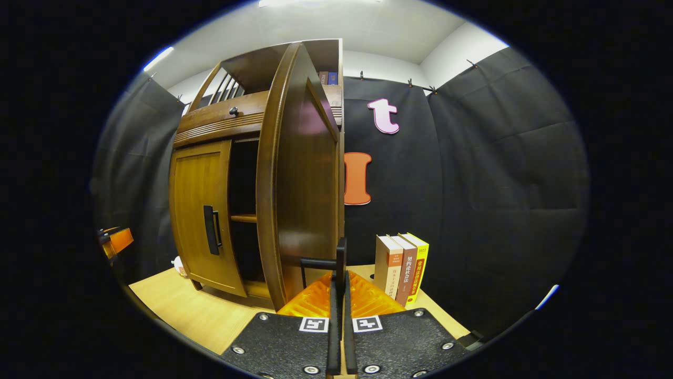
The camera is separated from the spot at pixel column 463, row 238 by 0.713m.
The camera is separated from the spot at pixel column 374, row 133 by 0.953m.
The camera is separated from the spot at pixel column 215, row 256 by 0.375m.
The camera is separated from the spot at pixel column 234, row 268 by 0.373m.
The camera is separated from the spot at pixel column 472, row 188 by 0.696m.
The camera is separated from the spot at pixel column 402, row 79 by 1.025m.
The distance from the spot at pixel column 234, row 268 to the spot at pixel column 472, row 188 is 1.118m.
